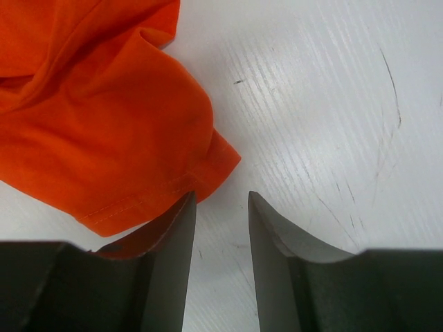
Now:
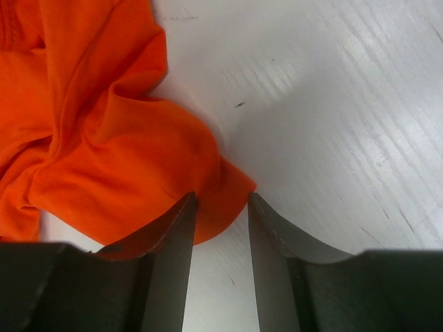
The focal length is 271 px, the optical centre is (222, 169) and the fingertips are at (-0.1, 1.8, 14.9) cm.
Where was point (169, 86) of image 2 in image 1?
[175, 52]
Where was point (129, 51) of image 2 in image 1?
[148, 6]
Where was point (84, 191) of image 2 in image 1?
[47, 149]
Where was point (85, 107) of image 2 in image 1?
[80, 52]
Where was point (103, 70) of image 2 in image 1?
[119, 16]
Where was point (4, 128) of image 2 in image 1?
out of view
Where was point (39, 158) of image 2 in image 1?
[3, 100]
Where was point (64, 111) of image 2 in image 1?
[66, 45]
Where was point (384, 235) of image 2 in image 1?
[336, 206]
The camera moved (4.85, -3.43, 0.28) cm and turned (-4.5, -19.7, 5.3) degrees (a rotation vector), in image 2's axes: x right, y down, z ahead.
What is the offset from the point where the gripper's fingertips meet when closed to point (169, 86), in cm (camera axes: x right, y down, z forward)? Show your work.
Same point in image 1: (175, 52)
Lens distortion: small
Without the rotation = (175, 52) rotated by (4.5, 19.7, -5.3) degrees = (257, 27)
Disparity in x = 257 - 169 = 88 px
Pixels from centre = 257 - 222 = 35 px
Depth = (focal length * move right - pixels from centre * move ahead) / disparity = (271 * 4.85 - 35 * 0.28) / 88 = (1314.35 - 9.8) / 88 = 1304.55 / 88 = 14.8 cm
Right of the camera = (x - centre x) * depth / focal length = (169 - 222) * 14.8 / 271 = -2.9 cm
Down from the camera = (y - centre y) * depth / focal length = (86 - 169) * 14.8 / 271 = -4.5 cm
Offset = (right, down, depth) - fingertips = (-2.9, -4.5, 14.8) - (-0.1, 1.8, 14.9) = (-2.8, -6.3, -0.1) cm
Would closing now pinch that exact spot? no
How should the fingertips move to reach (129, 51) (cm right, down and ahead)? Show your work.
Same point in image 1: (148, 6)
Lens distortion: small
Without the rotation = (148, 6) rotated by (4.5, 19.7, -5.3) degrees = (226, -13)
Disparity in x = 226 - 129 = 97 px
Pixels from centre = 226 - 222 = 4 px
Depth = (focal length * move right - pixels from centre * move ahead) / disparity = (271 * 4.85 - 4 * 0.28) / 97 = (1314.35 - 1.12) / 97 = 1313.23 / 97 = 13.5 cm
Right of the camera = (x - centre x) * depth / focal length = (129 - 222) * 13.5 / 271 = -4.6 cm
Down from the camera = (y - centre y) * depth / focal length = (51 - 169) * 13.5 / 271 = -5.9 cm
Offset = (right, down, depth) - fingertips = (-4.6, -5.9, 13.5) - (-0.1, 1.8, 14.9) = (-4.5, -7.7, -1.4) cm
Would closing now pinch that exact spot? no
